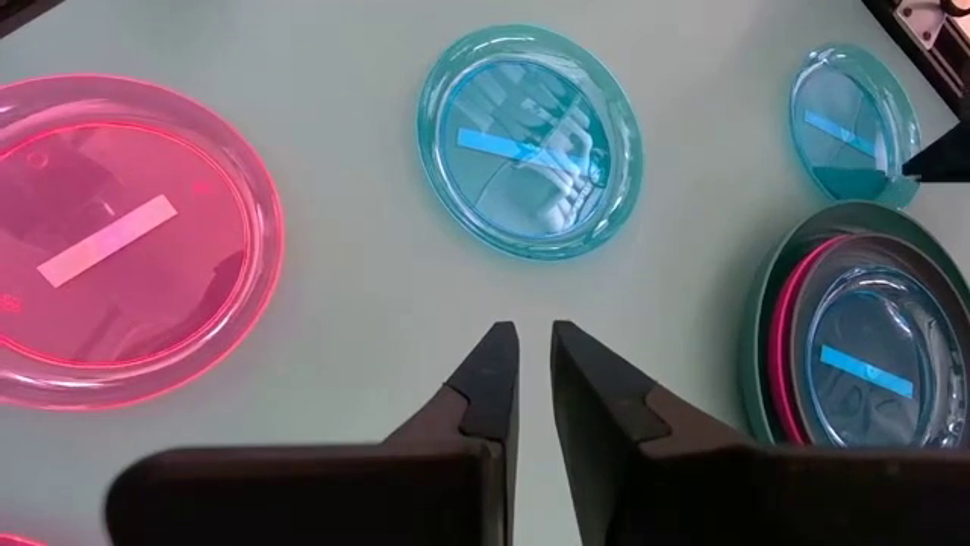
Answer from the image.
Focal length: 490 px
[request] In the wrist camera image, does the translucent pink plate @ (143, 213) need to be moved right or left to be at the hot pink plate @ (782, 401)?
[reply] Right
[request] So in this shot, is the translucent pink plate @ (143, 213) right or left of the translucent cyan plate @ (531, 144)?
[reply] Left
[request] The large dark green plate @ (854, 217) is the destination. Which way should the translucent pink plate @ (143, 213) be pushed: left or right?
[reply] Right
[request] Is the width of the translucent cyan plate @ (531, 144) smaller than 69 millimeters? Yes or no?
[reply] No
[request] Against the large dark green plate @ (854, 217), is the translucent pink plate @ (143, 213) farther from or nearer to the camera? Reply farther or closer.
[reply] Closer
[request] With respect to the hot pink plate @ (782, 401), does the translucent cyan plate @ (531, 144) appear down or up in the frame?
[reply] Up
